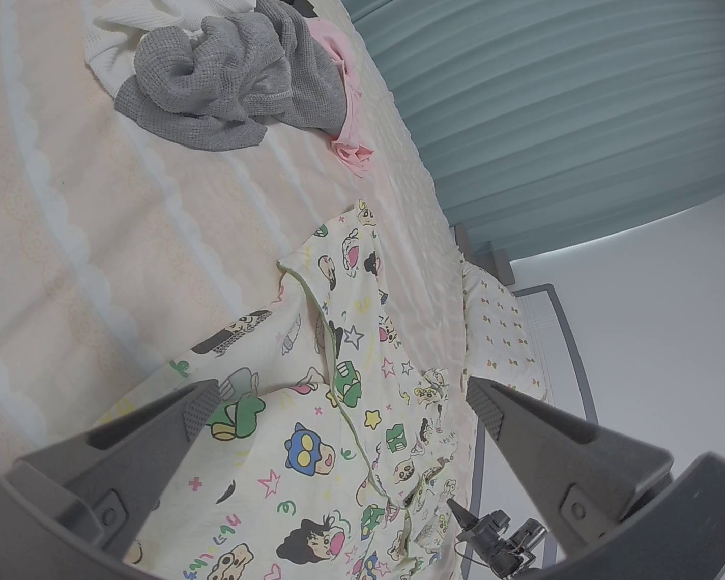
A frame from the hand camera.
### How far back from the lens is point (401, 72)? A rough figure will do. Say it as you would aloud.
One hundred four centimetres.

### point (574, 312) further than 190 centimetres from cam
No.

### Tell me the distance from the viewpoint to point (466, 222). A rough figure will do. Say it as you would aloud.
One hundred fifty-seven centimetres.

